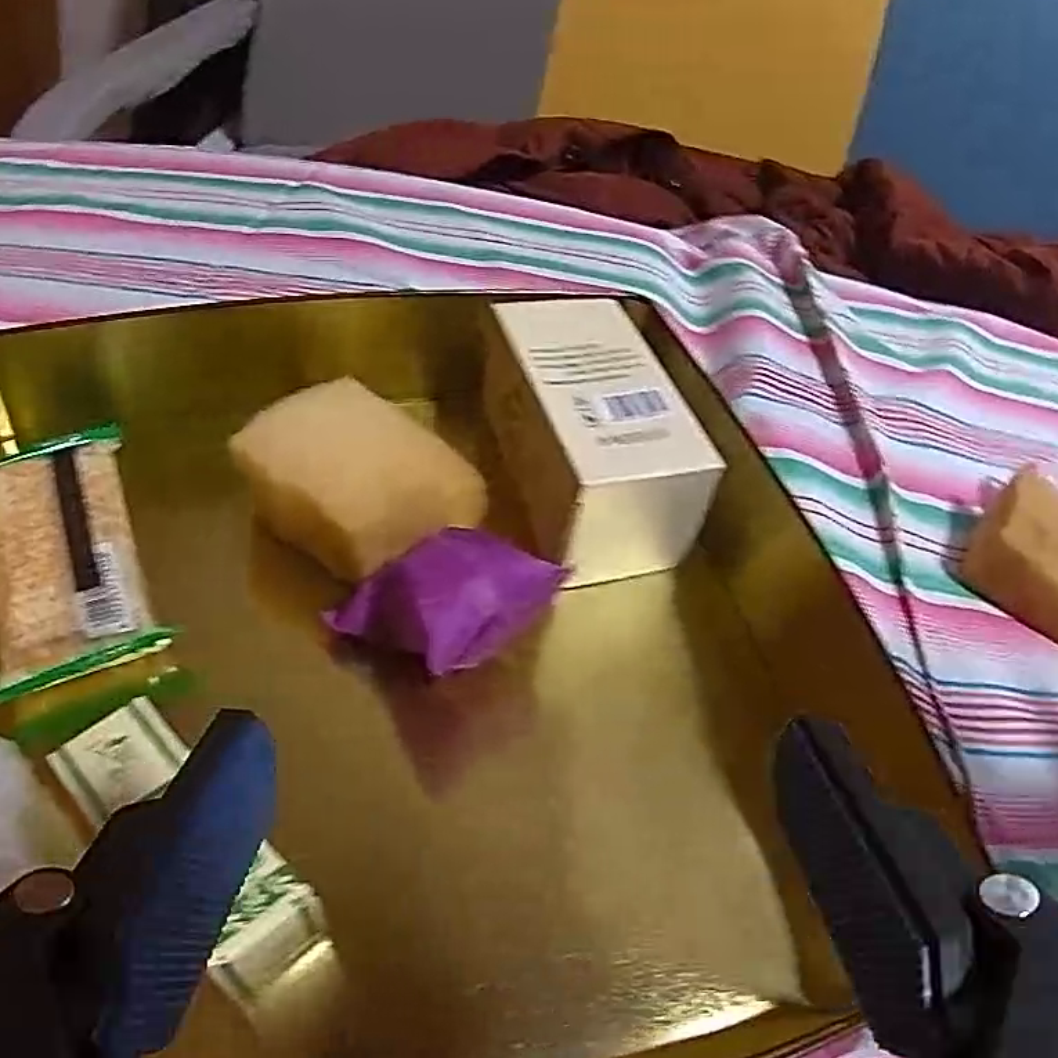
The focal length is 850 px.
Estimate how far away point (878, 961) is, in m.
0.075
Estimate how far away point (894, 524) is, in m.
0.329
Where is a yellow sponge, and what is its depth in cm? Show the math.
Position in the image: (346, 475)
Opposite edges: (257, 518), (436, 436)
Apparent size = sqrt((436 - 257)**2 + (518 - 436)**2) = 197 px
Real size ~ 6.5 cm
Depth = focal length * real size / apparent size = 850 * 6.5 / 197 = 28.0 cm
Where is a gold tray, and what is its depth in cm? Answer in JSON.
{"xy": [577, 930], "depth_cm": 20.3}
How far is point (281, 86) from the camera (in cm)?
94.4
